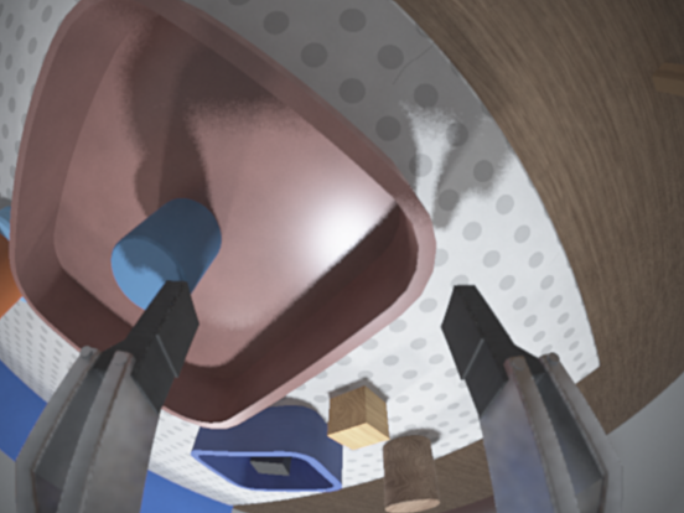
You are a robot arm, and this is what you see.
Q: distance between the tray at pixel (228,154) and the spot at pixel (561,164)? Report lengths in cm. Reply in plain English.
=> Between the tray at pixel (228,154) and the spot at pixel (561,164), the distance is 125.8 centimeters.
Q: distance between the cube at pixel (358,419) and the cylinder at pixel (166,249)? Report lengths in cm. Reply in plain English.
=> Between the cube at pixel (358,419) and the cylinder at pixel (166,249), the distance is 17.3 centimeters.
Q: distance between the spot at pixel (627,155) and the spot at pixel (186,428)? Report lengths in cm. Reply in plain English.
=> Between the spot at pixel (627,155) and the spot at pixel (186,428), the distance is 169.3 centimeters.
Q: distance between the spot at pixel (104,208) and the spot at pixel (115,22)? Report lengths in cm. Reply in plain English.
=> Between the spot at pixel (104,208) and the spot at pixel (115,22), the distance is 11.0 centimeters.
Q: distance between the spot at pixel (45,309) and the spot at pixel (159,120)? Report lengths in cm. Reply in plain English.
=> Between the spot at pixel (45,309) and the spot at pixel (159,120), the distance is 16.2 centimeters.
How far into the scene is the cube at pixel (358,419), counting from the camera? Report lengths in cm. Reply in plain English.
=> The depth of the cube at pixel (358,419) is 20.2 centimeters.
Tell which is farther away: the tray at pixel (228,154) or the cylinder at pixel (166,249). Reply in plain English.
=> Of the tray at pixel (228,154) and the cylinder at pixel (166,249), the one farther from the camera is the tray.
Could you estimate how far the spot at pixel (159,120) is from the camera? Report lengths in cm. Reply in plain English.
=> In camera coordinates, the spot at pixel (159,120) has a depth of 12.6 centimeters.
